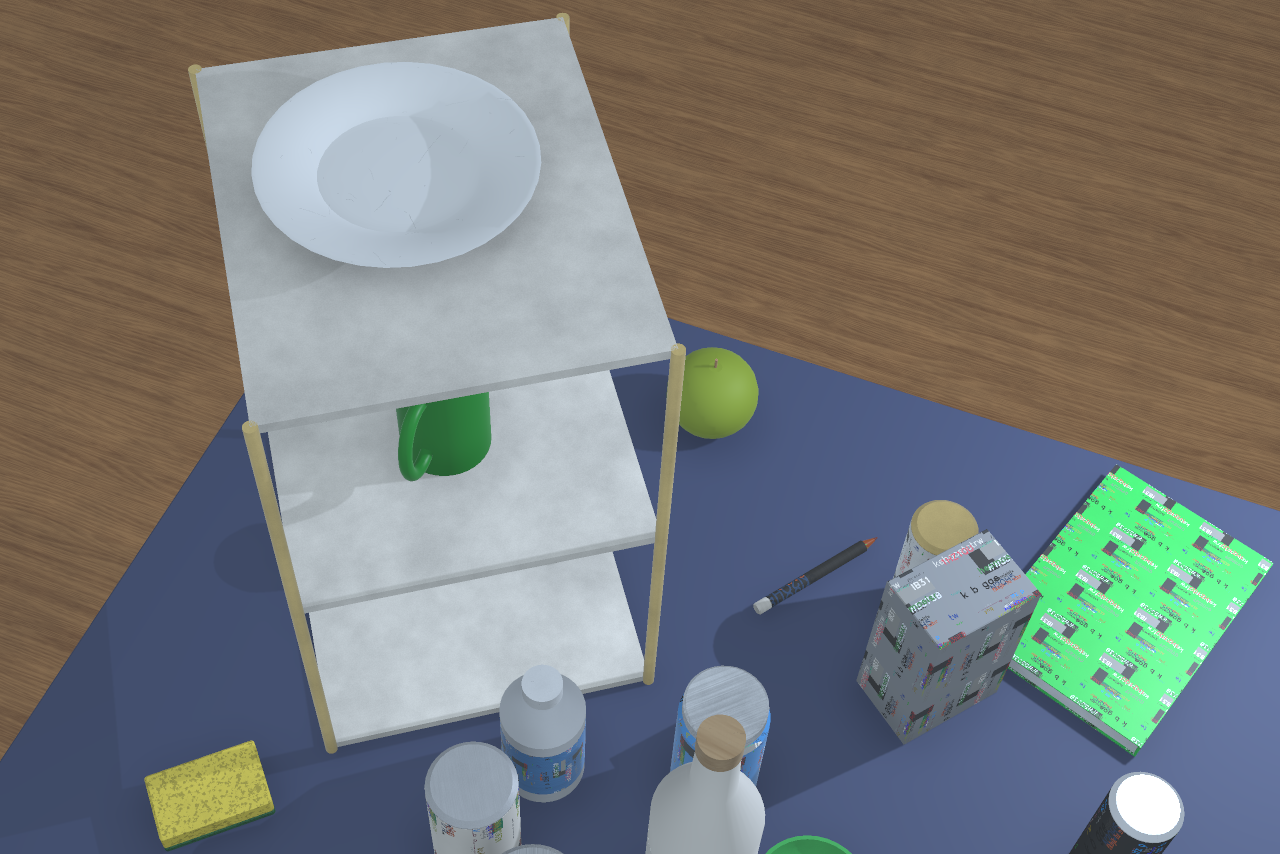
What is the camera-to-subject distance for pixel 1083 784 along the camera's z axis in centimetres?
132.6

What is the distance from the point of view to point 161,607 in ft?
4.55

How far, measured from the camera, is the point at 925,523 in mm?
1306

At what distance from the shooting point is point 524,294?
40.88 inches

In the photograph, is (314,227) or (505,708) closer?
(314,227)

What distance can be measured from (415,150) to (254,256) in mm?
132

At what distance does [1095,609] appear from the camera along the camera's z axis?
1401mm

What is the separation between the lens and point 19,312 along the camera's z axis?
250.8cm

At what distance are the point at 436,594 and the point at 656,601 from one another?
0.759 ft

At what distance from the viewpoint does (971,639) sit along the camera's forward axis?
1.23m

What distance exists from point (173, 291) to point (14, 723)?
72.6 centimetres

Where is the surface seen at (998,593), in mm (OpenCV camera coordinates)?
(266, 124, 1241)

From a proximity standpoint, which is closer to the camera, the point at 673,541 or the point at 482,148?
the point at 482,148

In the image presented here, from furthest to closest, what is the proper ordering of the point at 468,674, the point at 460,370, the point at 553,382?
the point at 468,674, the point at 553,382, the point at 460,370

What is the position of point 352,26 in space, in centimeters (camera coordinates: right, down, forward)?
(-50.1, -69.8, 291.2)

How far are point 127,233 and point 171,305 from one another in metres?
0.17

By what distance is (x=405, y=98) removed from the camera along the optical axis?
1.12 meters
